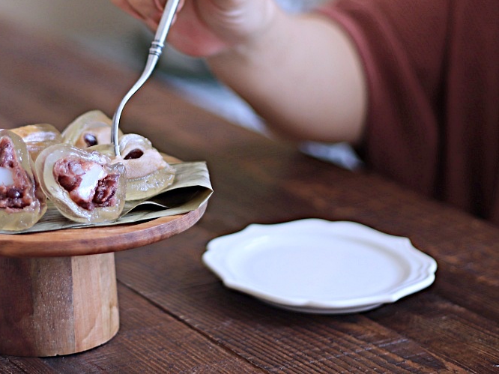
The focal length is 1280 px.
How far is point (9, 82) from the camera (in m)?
1.116
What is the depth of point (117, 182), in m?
0.649
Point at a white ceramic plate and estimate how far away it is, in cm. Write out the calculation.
Location: (319, 266)
Opposite edges: (202, 259), (434, 273)
Size in pixels = √((434 − 202)² + (273 − 259)²) = 232 px
Physical size ≈ 13.9 cm
Depth = focal length × physical size ÷ size in pixels = 1280 × 13.9 ÷ 232 = 76.7 cm
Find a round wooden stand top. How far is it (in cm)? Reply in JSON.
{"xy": [28, 240], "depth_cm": 61.4}
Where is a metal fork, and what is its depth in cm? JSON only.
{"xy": [154, 48], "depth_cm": 76.1}
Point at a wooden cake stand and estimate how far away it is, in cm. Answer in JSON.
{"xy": [32, 279], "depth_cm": 66.2}
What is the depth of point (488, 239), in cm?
82.9
